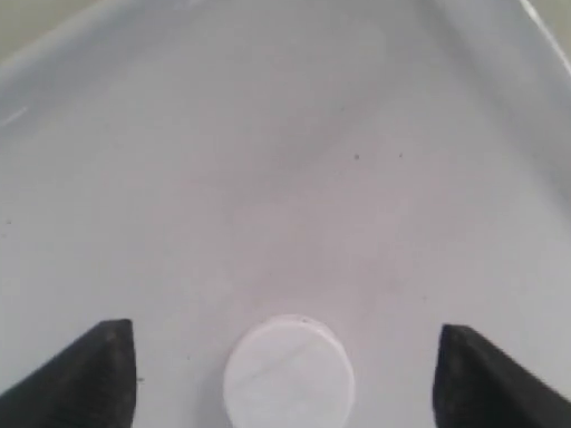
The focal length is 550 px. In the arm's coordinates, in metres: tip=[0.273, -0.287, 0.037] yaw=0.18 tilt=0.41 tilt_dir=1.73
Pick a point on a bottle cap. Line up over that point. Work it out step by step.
Bottle cap: pixel (289, 385)
Spot straight below the gripper: (290, 331)
Offset right in the image: about 0.000 m
Offset up in the image: about -0.015 m
Image right, in the arm's axes = (cos(yaw), sin(yaw)) = (cos(0.18), sin(0.18)) = (0.984, 0.179)
Image up, in the arm's axes = (-sin(yaw), cos(yaw)) = (-0.179, 0.984)
Move = offset right * image right + offset up * image up = 0.000 * (0.984, 0.179) + (-0.015) * (-0.179, 0.984) = (0.003, -0.015) m
New position = tip + move = (0.273, -0.287) + (0.003, -0.015) = (0.276, -0.302) m
Distance to move = sqrt(0.003^2 + (-0.015)^2) = 0.015 m
Lined up to begin with (within 0.02 m)? 0.015 < 0.02, so yes
